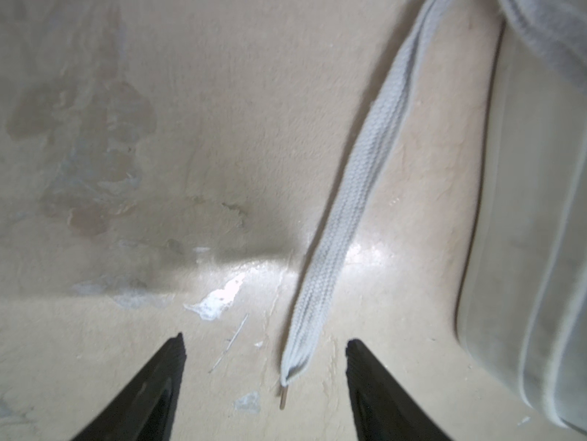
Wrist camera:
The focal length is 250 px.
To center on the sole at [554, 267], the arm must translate right.
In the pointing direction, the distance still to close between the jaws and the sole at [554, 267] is 12 millimetres.
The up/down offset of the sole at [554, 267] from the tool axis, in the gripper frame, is 28 millimetres up.
